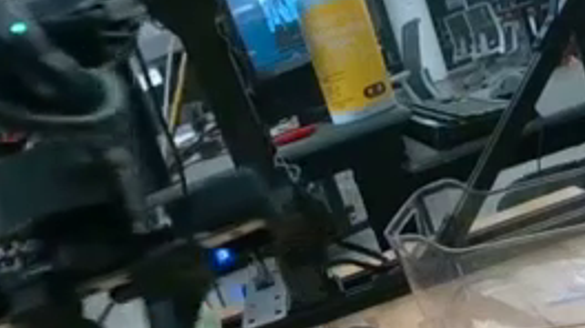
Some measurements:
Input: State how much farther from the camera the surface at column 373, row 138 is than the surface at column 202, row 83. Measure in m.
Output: 0.423 m
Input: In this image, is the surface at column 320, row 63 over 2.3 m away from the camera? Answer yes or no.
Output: no
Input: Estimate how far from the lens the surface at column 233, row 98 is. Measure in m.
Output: 0.712 m
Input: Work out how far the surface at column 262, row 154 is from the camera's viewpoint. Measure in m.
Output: 0.723 m
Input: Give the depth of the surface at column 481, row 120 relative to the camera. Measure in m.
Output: 1.110 m
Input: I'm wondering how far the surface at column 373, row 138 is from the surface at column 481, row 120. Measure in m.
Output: 0.167 m
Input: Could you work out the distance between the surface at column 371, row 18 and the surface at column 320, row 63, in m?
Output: 0.109 m
